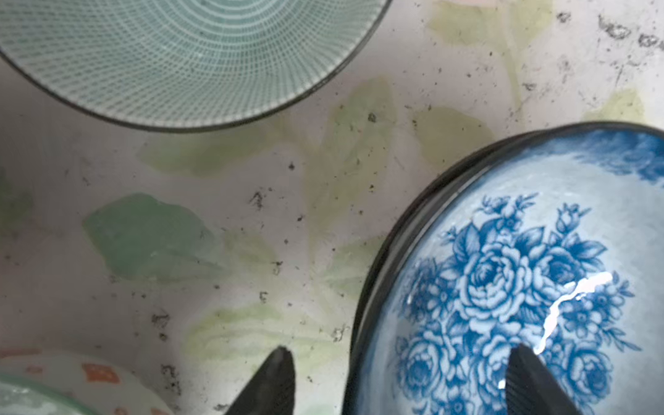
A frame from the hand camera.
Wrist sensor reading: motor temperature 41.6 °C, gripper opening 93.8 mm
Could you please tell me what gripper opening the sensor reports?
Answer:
The sensor reports a gripper opening of 93.8 mm.
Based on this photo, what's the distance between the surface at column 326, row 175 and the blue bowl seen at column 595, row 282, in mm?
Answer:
101 mm
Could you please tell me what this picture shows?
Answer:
It shows a close view from above of several patterned bowls on a worn, pale surface printed with green leaves, with the dark, blurry tips of a gripper at the bottom edge.
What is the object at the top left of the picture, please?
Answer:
It is a pale green bowl with a fine pattern of lines and a dark rim.
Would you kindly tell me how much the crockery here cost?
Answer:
Sorry, I can't tell from a photo.
